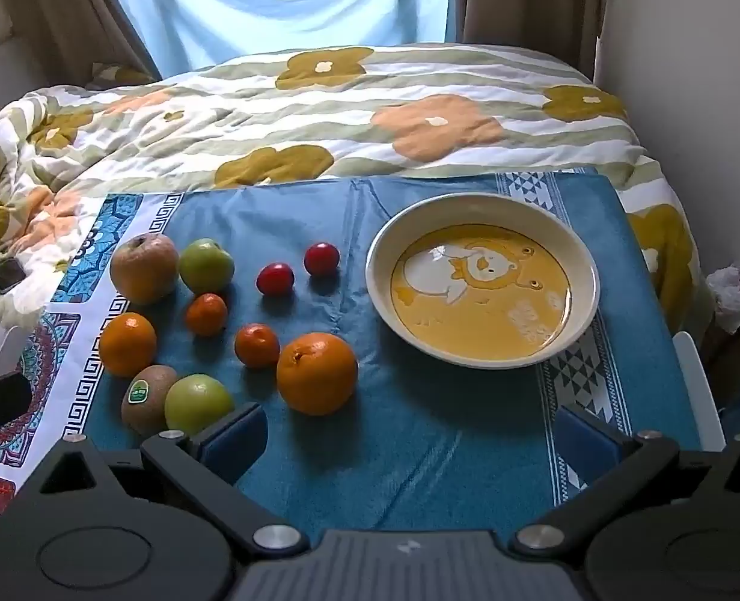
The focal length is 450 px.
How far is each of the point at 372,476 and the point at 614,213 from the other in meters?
0.37

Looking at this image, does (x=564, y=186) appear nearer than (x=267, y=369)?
No

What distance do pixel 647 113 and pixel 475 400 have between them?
1.17 m

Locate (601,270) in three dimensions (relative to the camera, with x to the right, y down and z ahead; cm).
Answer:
(22.2, -2.9, 39.2)

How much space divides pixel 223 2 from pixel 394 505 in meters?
1.76

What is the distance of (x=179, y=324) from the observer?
1.321 ft

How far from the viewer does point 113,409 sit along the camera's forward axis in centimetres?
34.7

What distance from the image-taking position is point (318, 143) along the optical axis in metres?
0.92

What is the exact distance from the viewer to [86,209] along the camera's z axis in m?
0.91

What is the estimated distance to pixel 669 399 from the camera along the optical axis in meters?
0.29

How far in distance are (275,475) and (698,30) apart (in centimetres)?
120.1

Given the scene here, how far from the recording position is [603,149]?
804 millimetres

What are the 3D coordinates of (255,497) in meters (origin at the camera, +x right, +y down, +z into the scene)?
(-0.084, 0.140, 0.292)

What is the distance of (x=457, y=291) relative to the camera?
0.39 meters

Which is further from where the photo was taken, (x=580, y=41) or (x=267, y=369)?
(x=580, y=41)

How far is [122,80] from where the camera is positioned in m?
1.44

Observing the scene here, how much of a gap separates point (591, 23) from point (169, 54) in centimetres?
160.7

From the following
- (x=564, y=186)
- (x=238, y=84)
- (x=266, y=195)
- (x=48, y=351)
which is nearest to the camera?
(x=48, y=351)

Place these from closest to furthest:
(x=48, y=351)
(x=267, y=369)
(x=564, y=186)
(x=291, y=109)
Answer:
1. (x=267, y=369)
2. (x=48, y=351)
3. (x=564, y=186)
4. (x=291, y=109)

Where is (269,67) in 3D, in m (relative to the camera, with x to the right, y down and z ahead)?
(-0.323, -0.715, 1.228)

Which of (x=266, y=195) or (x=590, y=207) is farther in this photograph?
(x=266, y=195)

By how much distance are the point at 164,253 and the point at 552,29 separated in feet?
4.92

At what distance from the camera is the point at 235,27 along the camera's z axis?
144.4cm
